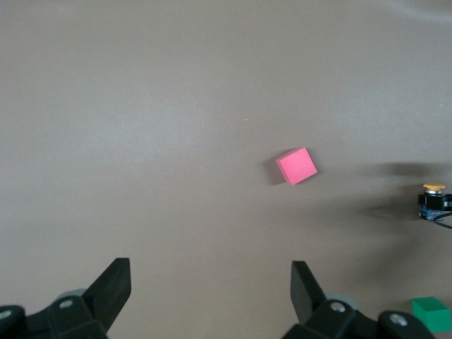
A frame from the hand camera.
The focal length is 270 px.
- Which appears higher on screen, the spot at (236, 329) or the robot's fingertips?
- the robot's fingertips
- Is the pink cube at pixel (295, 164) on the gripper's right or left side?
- right
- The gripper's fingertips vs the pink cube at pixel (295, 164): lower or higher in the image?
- lower
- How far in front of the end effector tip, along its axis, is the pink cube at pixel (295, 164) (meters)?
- 0.410 m
